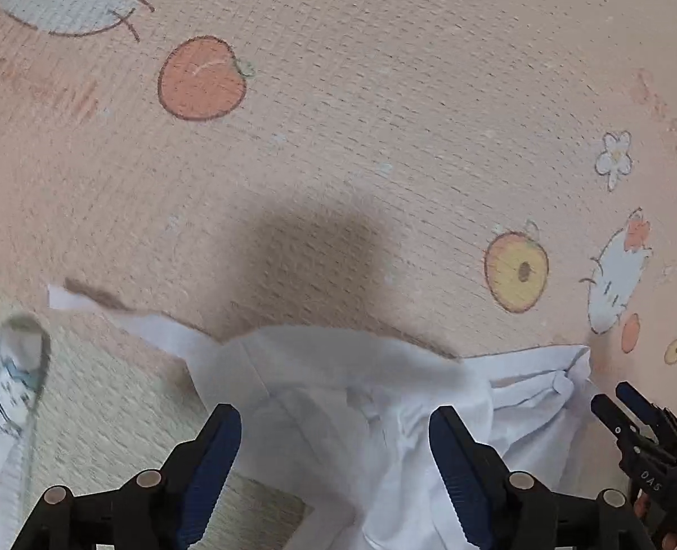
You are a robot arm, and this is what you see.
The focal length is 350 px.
Estimate, in the real 3D scene, the distance from the point at [391, 405] to the pink cartoon-print mat located at [339, 132].
About 0.183 m
Tell me the distance from the viewpoint to the pink cartoon-print mat located at [339, 132].
About 0.232 m
Is it the case that the point at [359, 408] is closer to the camera than the point at [510, 153]? Write 1 for yes and 0 for no.
1
Do you think the white garment located at [384, 441] or the point at [586, 448] is closer to the camera?
The white garment located at [384, 441]
From where this photo was taken, how far away is the point at [114, 367]?
About 0.133 m
Which one is closer up, the point at [391, 405] or the point at [491, 133]?
The point at [391, 405]
I need to know: is the point at [224, 54] over 0.3 m from the camera? Write 1 for yes and 0 for no.
0
